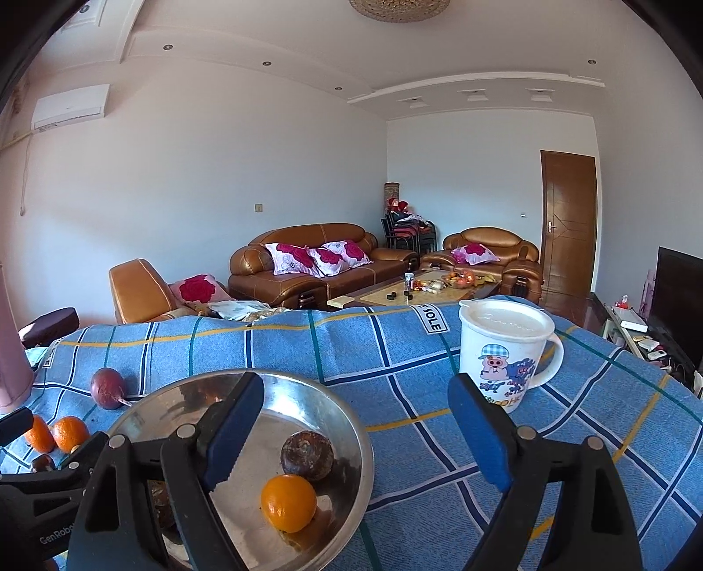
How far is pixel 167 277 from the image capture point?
200.7 centimetres

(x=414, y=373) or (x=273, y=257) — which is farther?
(x=273, y=257)

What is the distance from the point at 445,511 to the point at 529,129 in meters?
4.55

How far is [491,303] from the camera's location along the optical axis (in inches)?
10.64

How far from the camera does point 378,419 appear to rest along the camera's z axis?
244 millimetres

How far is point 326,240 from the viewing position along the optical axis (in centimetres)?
307.6

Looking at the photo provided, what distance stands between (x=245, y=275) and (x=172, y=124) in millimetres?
1704

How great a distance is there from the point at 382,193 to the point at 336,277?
249.3 centimetres

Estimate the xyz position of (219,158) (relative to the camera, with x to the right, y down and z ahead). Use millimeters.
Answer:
(-1339, -1427, 2163)

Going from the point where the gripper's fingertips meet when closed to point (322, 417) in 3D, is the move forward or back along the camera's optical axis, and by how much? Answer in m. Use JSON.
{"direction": "forward", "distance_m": 0.092}

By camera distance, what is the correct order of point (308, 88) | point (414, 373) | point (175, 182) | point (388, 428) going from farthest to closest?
point (308, 88), point (175, 182), point (414, 373), point (388, 428)

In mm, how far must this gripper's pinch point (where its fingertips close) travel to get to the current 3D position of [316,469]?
95

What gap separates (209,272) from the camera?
2.34m

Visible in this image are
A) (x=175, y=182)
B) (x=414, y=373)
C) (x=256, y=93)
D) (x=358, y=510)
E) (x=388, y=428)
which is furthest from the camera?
(x=256, y=93)

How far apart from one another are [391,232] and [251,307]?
2.94 metres

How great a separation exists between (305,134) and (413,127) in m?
2.05

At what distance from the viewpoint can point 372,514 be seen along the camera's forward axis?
141mm

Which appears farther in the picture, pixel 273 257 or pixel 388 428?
pixel 273 257

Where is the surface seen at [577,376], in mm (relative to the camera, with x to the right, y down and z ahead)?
(243, 81, 212)

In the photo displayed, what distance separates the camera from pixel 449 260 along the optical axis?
3.14 metres

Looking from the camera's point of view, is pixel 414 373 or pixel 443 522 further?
pixel 414 373

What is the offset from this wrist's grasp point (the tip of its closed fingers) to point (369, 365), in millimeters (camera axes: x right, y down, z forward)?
(17, 36, 177)

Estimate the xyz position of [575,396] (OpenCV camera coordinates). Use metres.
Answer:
(0.233, 0.099, 0.200)

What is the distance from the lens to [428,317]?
35.0 cm

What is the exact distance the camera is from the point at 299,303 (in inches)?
81.51

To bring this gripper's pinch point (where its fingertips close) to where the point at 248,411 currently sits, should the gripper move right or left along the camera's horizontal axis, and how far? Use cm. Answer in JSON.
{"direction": "left", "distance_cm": 4.2}

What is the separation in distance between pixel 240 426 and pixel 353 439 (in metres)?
0.12
